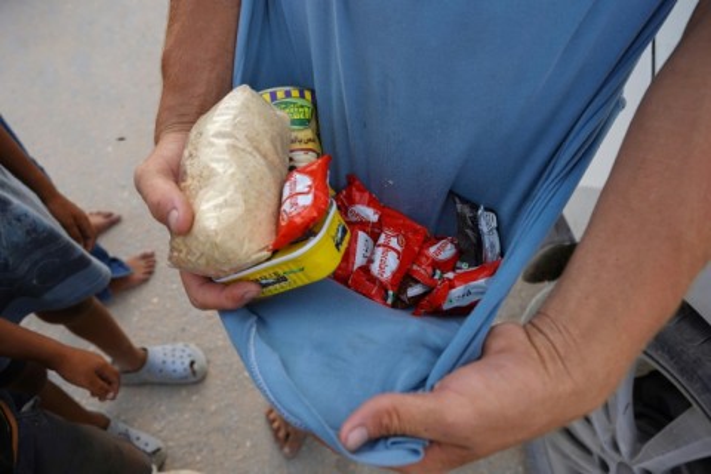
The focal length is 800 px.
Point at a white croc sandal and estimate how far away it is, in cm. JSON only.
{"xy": [169, 366], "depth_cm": 165.1}
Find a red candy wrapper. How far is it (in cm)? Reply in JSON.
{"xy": [302, 202], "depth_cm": 81.4}
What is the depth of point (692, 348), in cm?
100.5
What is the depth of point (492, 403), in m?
0.746
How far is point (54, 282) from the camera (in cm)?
131.6
